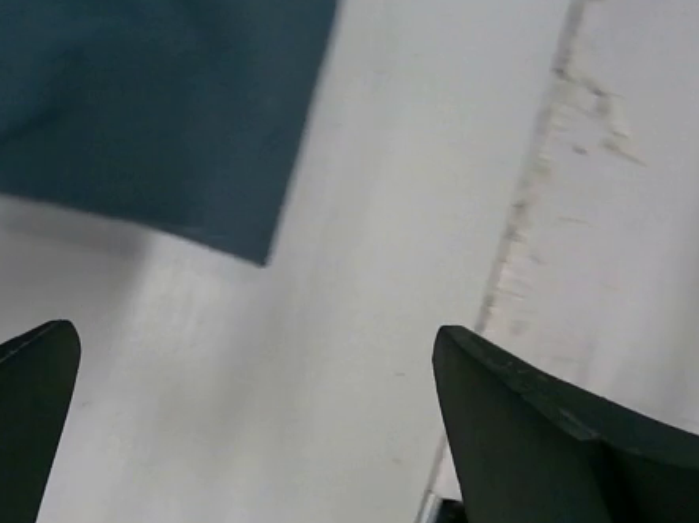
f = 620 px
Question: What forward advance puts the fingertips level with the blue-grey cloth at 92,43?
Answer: 120 mm or so.

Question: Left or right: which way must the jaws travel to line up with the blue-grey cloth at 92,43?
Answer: Left, judging by the image.

